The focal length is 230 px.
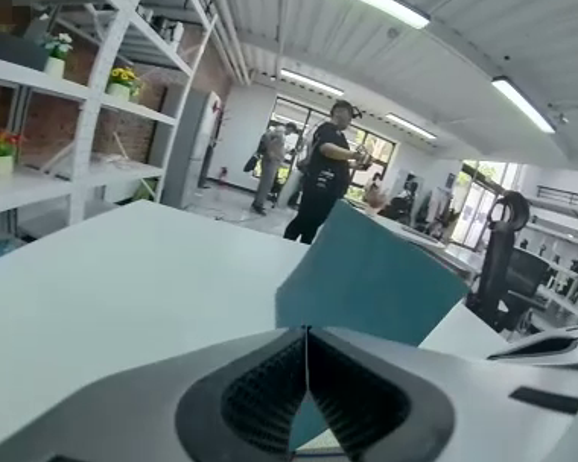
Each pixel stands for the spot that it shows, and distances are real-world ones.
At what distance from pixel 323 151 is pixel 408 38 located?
2044mm

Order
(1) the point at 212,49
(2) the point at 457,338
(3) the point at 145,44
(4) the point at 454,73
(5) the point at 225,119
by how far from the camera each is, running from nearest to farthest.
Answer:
(2) the point at 457,338
(3) the point at 145,44
(4) the point at 454,73
(1) the point at 212,49
(5) the point at 225,119

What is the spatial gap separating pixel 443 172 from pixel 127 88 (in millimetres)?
6527

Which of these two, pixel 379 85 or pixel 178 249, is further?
pixel 379 85

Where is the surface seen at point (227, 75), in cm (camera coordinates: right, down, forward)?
(-139.6, -339.7, 434.8)

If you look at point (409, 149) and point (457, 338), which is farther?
point (409, 149)

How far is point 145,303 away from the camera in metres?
0.224

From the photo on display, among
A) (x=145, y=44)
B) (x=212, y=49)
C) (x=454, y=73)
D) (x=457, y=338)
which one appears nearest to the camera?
(x=457, y=338)

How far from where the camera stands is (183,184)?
2649mm

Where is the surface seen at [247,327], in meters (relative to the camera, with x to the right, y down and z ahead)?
(-0.047, 0.107, 0.245)

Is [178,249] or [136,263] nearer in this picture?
[136,263]

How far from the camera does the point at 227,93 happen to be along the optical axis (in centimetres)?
469.8

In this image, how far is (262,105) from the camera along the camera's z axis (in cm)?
476.3

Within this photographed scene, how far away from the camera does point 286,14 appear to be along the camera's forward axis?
7.552 feet

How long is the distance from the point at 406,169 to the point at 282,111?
3.332m

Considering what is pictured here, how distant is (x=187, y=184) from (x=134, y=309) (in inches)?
112.57

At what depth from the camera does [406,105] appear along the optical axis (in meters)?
3.585

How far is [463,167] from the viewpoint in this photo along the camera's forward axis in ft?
15.674

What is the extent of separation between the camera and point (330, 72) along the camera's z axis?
11.078 feet

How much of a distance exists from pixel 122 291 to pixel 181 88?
9.811 ft

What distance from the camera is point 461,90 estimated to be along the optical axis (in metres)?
2.551

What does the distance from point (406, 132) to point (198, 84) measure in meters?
4.688

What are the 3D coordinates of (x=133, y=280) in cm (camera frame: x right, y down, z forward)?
(-18.8, 6.1, 24.8)
